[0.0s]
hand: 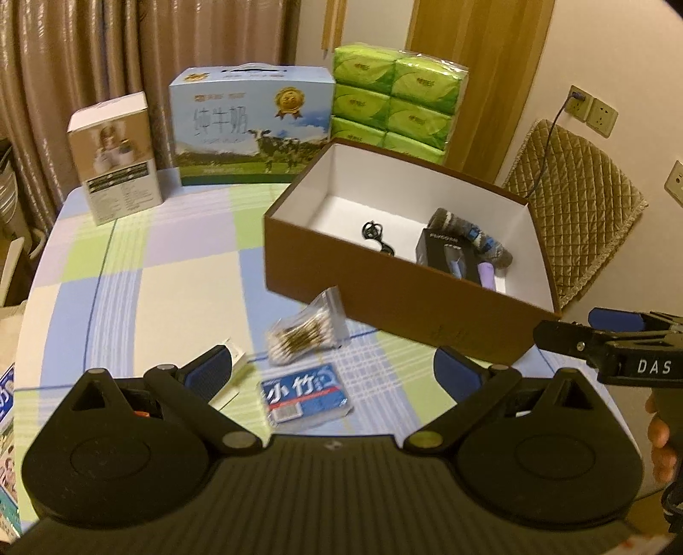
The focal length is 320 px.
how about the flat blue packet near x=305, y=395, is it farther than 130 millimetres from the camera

Yes.

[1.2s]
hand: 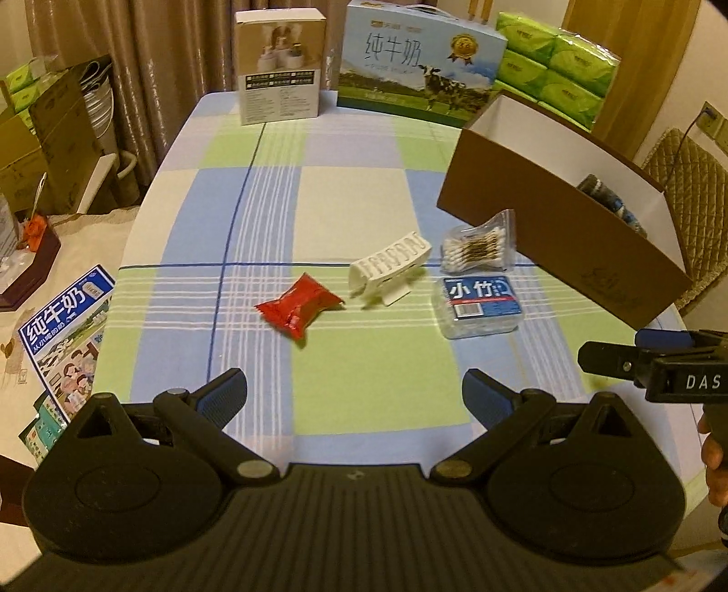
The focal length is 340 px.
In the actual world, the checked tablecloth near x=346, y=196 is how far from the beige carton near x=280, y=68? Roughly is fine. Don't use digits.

Two hundred forty-six millimetres.

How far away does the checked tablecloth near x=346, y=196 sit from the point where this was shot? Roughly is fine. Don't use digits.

Four hundred eighteen millimetres.

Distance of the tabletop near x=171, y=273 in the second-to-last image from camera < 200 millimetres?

No.

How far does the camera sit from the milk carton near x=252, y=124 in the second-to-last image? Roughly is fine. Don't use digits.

Four hundred eighty-three millimetres.

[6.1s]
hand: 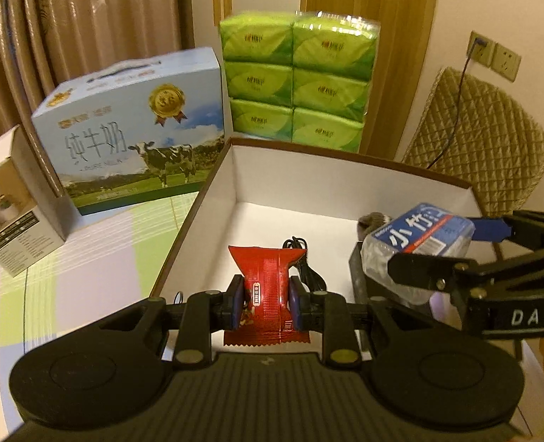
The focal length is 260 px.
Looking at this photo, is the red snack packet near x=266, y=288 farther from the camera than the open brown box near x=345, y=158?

No.

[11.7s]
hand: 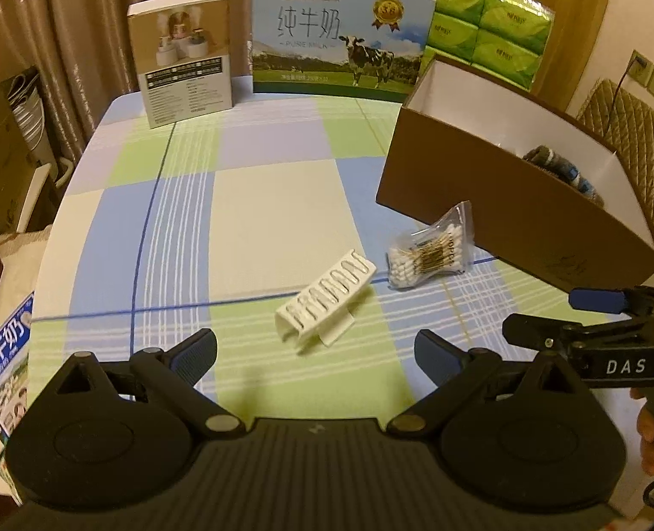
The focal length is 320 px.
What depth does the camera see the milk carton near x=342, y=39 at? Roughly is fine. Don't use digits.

Three hundred ninety-six millimetres.

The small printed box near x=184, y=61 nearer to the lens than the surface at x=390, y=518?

No.

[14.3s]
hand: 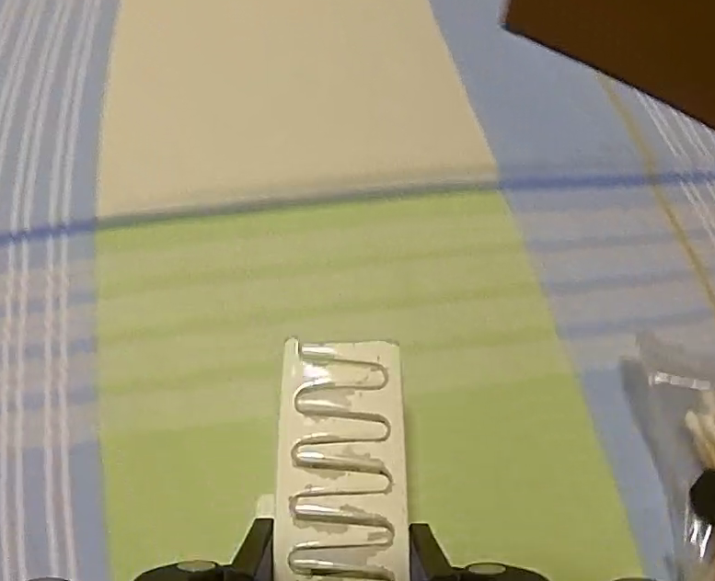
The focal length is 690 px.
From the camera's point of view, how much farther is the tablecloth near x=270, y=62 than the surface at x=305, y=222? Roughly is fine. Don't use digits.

Forty-three millimetres.

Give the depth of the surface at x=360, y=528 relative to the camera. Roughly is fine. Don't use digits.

One hundred thirty-four millimetres.

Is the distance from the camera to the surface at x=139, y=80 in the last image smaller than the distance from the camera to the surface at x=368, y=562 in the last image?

No.

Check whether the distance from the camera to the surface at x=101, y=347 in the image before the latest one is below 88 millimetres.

No.

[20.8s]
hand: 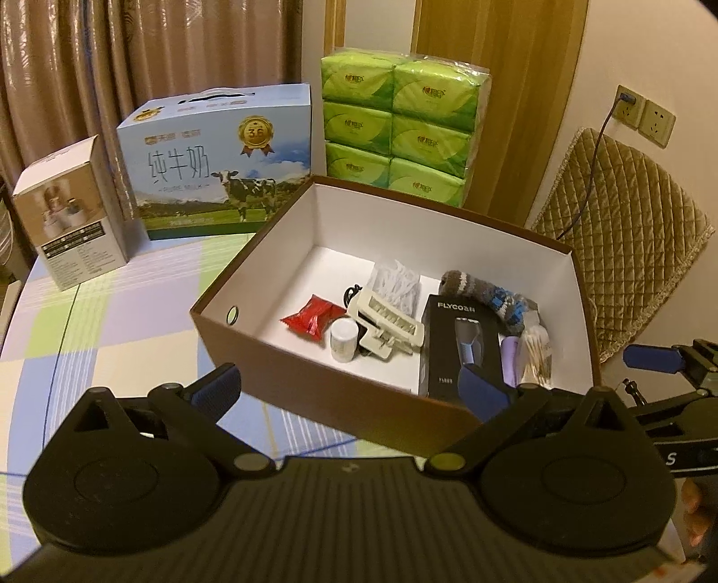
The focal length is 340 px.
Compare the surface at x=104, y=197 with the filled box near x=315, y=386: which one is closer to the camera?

The filled box near x=315, y=386.

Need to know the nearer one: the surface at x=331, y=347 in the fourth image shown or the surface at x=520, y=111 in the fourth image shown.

The surface at x=331, y=347 in the fourth image shown.

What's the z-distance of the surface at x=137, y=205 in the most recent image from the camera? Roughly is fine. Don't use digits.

Four hundred twenty-eight millimetres.

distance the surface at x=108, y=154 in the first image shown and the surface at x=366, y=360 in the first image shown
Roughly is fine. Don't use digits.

Four hundred eighty millimetres.

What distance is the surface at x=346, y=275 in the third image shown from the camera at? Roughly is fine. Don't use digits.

Three hundred thirty-one millimetres.

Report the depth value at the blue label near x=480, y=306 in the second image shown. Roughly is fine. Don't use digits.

Three hundred seven millimetres.

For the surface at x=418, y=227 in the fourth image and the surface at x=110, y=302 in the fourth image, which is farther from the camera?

The surface at x=418, y=227 in the fourth image.

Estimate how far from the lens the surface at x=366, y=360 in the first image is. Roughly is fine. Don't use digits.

Three hundred sixty millimetres.

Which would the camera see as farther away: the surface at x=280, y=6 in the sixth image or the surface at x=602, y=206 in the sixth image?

The surface at x=280, y=6 in the sixth image.

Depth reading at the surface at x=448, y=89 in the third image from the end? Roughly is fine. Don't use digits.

Four hundred fifteen millimetres.

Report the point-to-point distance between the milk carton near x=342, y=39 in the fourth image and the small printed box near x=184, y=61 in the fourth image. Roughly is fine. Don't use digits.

Two hundred thirty-six millimetres.

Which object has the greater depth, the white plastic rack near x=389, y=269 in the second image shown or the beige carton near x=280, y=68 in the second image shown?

The beige carton.

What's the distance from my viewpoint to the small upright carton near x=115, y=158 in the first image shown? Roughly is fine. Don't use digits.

Three hundred eighty-nine millimetres.

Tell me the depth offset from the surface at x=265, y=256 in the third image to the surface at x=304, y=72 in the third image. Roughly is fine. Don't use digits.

Two hundred thirty-six millimetres.

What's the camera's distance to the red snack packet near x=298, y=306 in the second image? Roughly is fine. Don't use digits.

Two hundred eighty-six millimetres.

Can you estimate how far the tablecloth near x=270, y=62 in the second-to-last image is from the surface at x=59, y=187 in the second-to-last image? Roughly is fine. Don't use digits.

One hundred two millimetres.

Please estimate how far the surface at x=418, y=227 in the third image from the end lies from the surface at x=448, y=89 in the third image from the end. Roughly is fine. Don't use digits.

Two hundred sixty-two millimetres.

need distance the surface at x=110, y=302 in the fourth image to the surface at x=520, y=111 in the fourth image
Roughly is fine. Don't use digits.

Five hundred eighty-three millimetres.

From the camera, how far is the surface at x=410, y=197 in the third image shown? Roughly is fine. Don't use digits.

Three hundred thirty millimetres.

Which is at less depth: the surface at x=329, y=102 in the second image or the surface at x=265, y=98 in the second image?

The surface at x=265, y=98 in the second image.

